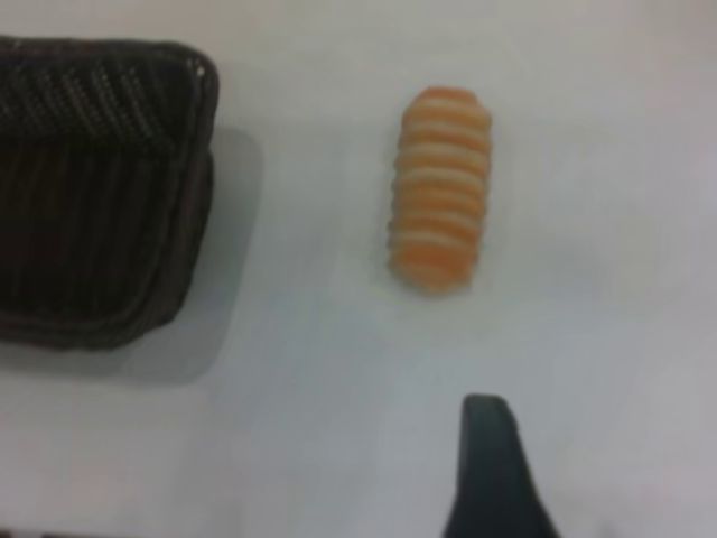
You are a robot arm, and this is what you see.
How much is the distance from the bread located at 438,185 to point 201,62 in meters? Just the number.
0.164
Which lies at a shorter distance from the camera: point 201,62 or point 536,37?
point 201,62
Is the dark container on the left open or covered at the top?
The dark container is open at the top.
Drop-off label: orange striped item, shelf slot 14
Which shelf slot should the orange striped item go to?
It should go to shelf slot 14.
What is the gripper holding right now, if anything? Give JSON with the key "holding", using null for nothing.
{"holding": null}
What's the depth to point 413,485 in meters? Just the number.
0.406
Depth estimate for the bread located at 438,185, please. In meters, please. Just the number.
0.428
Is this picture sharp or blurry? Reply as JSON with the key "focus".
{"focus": "blurry"}
